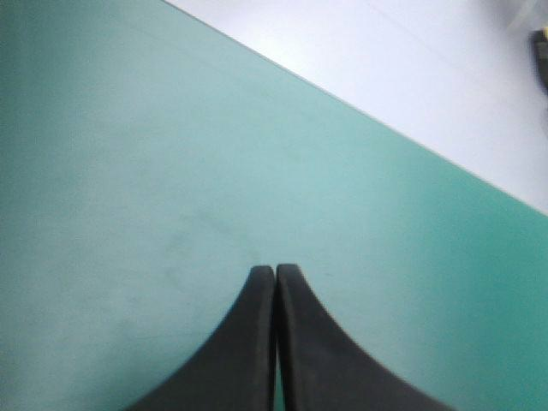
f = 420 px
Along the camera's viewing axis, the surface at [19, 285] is 294 millimeters out.
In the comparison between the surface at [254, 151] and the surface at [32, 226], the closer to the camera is the surface at [32, 226].
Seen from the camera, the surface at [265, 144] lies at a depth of 476 millimeters.
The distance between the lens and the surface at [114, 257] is 339 millimeters.
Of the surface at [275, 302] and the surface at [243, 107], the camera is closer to the surface at [275, 302].
